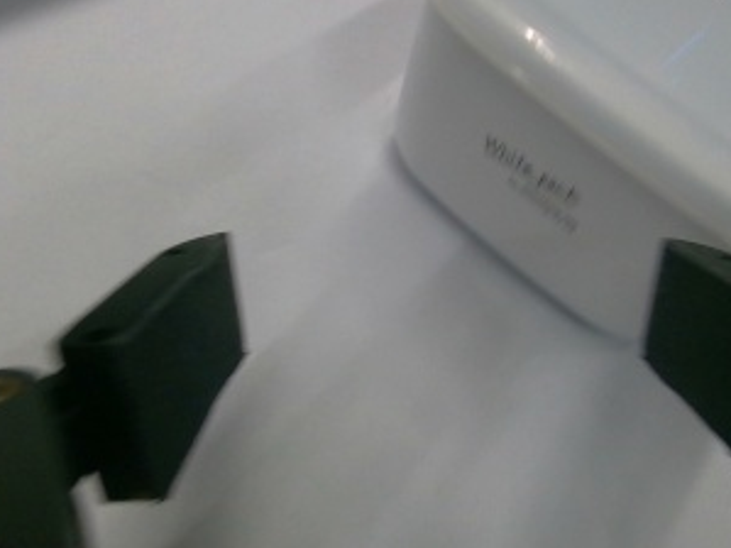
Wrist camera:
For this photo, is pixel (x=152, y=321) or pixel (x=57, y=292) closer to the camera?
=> Pixel (x=152, y=321) is closer to the camera.
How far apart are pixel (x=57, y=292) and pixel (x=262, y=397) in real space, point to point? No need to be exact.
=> They're about 5 centimeters apart.
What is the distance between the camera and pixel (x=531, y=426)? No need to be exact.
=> Pixel (x=531, y=426) sits about 13 centimeters away.
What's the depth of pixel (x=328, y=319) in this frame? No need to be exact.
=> It's roughly 13 centimeters from the lens.
